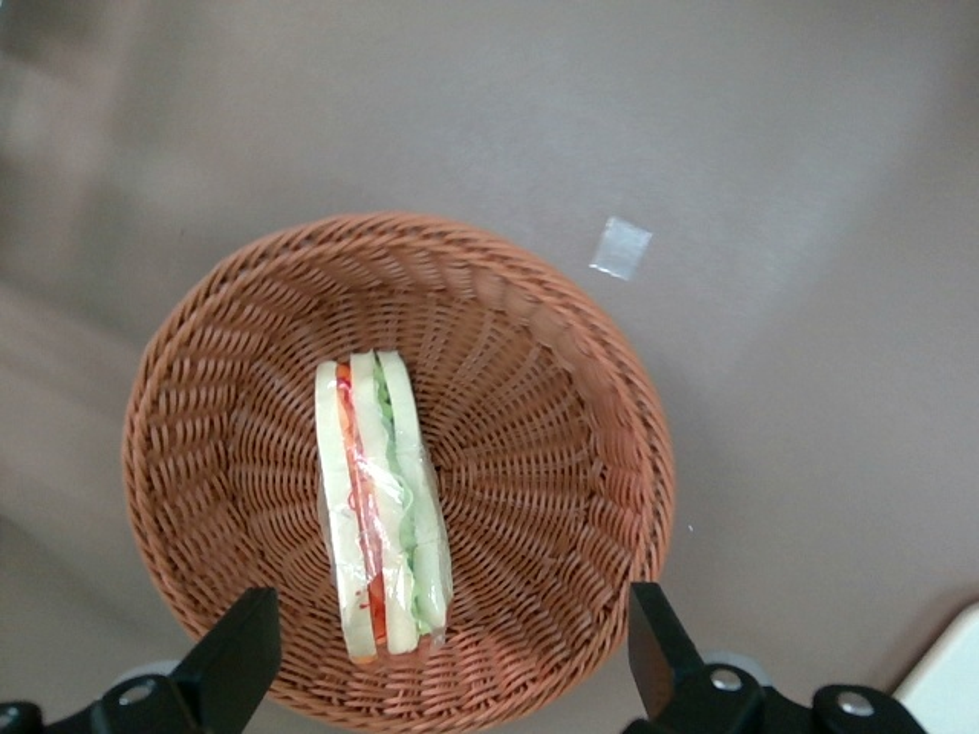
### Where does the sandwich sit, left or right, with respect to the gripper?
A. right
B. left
B

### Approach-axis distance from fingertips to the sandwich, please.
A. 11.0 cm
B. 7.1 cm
A

